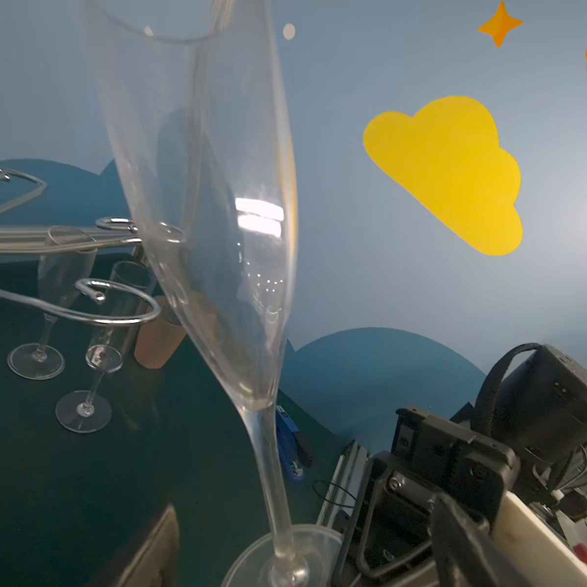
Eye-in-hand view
To face the stem at column 288, row 571 head-on, the hand should translate 4 millimeters to the left and 55 millimeters down.
The axial distance from the jaws to the stem at column 288, row 571 is 17 millimeters.
